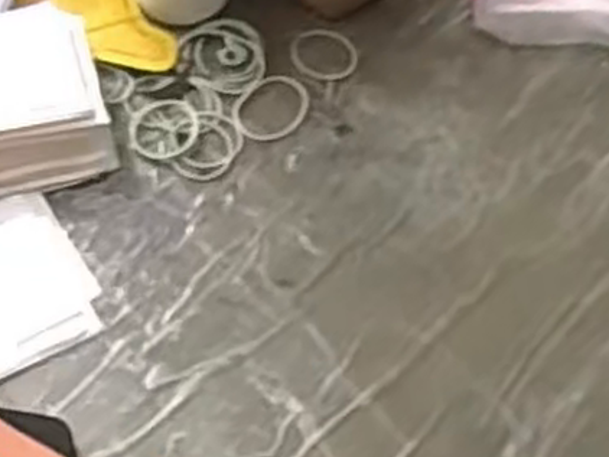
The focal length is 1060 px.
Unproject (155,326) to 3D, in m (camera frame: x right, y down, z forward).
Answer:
(-0.082, 0.054, 0.579)

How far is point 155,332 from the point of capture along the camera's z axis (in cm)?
57.8

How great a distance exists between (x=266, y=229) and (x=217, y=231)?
0.029 metres

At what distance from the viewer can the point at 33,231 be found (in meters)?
0.595

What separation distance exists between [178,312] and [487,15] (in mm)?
279

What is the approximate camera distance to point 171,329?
1.900 feet

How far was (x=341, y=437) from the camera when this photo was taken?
0.550 metres

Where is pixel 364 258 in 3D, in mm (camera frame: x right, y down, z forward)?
(34, 17, 607)

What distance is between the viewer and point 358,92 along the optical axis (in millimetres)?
667

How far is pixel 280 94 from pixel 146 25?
0.099 metres

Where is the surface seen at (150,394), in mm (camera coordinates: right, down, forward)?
(-82, 88, 559)

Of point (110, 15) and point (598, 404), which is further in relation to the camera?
point (110, 15)

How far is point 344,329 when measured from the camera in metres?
0.584

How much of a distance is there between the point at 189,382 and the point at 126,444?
0.155 feet

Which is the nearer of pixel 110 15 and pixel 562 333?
pixel 562 333

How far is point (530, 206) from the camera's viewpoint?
0.624 metres

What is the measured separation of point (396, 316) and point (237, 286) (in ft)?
0.294

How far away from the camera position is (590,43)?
68.1 cm

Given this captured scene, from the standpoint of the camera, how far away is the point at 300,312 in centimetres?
58.7

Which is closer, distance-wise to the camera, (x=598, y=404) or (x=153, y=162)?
(x=598, y=404)

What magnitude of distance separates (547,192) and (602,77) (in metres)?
0.098
